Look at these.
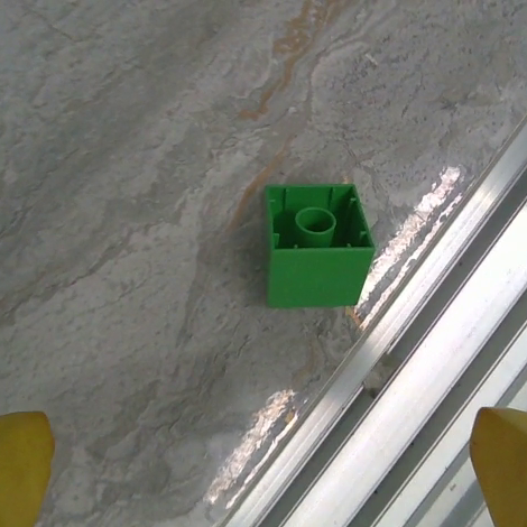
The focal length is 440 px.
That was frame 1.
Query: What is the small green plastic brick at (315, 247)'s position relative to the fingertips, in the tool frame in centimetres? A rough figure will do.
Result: 2 centimeters to the right, 2 centimeters up and 6 centimeters forward
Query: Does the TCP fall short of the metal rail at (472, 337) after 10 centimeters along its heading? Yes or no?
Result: no
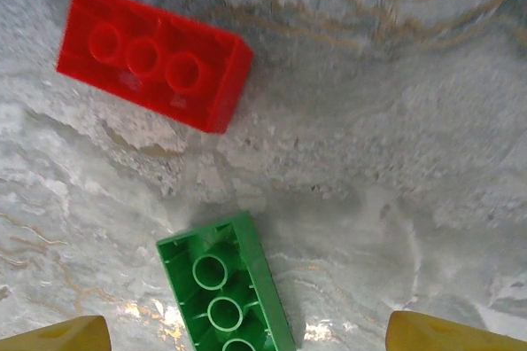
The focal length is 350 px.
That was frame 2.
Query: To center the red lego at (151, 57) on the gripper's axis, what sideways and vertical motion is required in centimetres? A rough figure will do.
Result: 3 centimeters to the left and 7 centimeters up
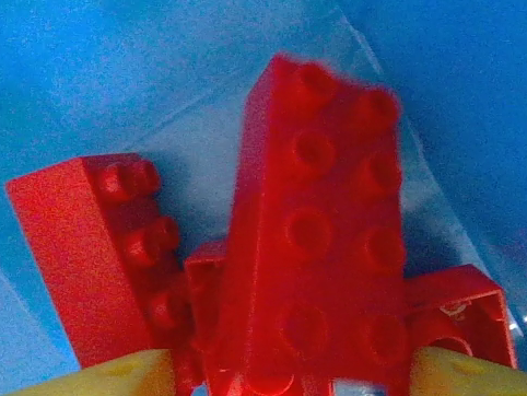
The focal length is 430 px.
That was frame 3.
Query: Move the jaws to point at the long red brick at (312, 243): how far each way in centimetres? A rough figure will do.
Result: 0 centimeters to the right and 4 centimeters up
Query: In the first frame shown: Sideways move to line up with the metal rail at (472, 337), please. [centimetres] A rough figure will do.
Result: 8 centimeters to the right
